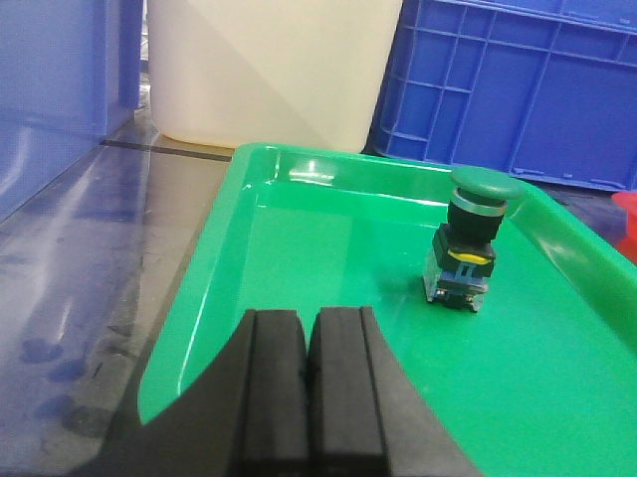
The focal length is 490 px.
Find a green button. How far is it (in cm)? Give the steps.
Position in the image: (485, 183)
Opposite edges: (451, 173), (523, 193)
Apparent size = √((523 - 451)² + (193 - 173)²) = 75 px
True size ≈ 3.7 cm
Depth = focal length × true size / apparent size = 490 × 3.7 / 75 = 24.2 cm
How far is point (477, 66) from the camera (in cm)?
48.1
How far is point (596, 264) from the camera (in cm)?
31.4
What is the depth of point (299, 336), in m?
0.096
